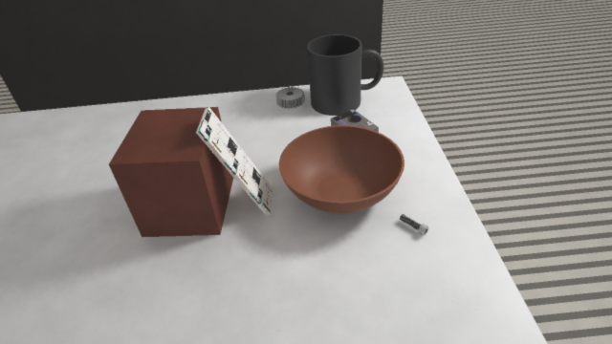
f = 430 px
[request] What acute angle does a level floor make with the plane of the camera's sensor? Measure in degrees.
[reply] 51
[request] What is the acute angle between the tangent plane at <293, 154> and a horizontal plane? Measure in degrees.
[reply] 68
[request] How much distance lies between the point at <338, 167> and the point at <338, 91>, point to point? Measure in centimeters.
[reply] 14.5
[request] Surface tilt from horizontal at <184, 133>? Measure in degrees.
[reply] 0
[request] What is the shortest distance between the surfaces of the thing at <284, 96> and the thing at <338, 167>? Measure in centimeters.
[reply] 14.9
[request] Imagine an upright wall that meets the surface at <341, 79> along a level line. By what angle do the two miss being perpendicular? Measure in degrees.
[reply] 90
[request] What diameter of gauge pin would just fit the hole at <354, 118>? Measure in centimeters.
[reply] 2.1
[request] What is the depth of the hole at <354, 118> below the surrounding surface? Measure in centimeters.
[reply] 1.0
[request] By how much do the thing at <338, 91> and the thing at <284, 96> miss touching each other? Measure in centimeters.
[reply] 1.1
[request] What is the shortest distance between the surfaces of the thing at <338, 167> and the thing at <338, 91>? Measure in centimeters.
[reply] 10.4
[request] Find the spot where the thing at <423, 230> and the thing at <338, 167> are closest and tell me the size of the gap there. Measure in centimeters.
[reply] 2.7
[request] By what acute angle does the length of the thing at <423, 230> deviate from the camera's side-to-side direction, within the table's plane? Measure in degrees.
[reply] 46
